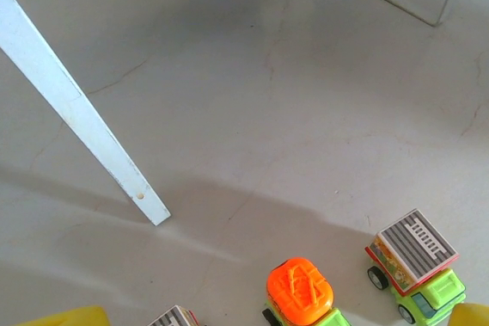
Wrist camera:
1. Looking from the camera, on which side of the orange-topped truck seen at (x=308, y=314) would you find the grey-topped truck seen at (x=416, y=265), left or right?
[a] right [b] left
[a] right
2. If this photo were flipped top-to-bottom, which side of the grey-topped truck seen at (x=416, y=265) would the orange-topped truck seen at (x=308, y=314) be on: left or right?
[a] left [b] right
[a] left
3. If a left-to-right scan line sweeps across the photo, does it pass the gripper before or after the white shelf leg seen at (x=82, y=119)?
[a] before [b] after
[b] after
